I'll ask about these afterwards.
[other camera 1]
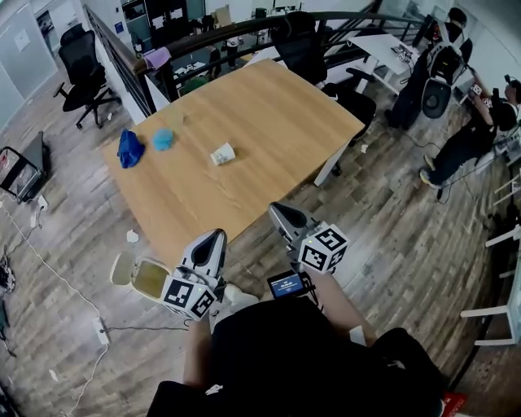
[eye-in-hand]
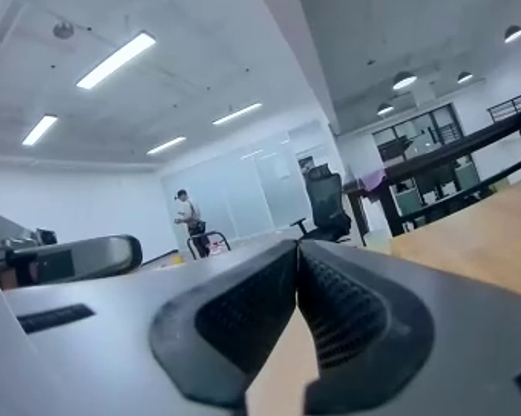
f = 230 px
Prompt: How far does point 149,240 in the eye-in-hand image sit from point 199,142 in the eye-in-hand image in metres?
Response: 3.25 meters

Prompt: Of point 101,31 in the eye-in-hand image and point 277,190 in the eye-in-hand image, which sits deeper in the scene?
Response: Point 277,190 in the eye-in-hand image

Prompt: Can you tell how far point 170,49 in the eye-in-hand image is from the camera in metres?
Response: 3.16 meters

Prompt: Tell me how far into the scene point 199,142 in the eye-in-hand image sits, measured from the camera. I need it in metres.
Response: 6.75 meters

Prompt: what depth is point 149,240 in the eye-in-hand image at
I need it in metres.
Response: 6.87 meters

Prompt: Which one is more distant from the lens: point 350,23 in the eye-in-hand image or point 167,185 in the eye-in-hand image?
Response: Point 167,185 in the eye-in-hand image

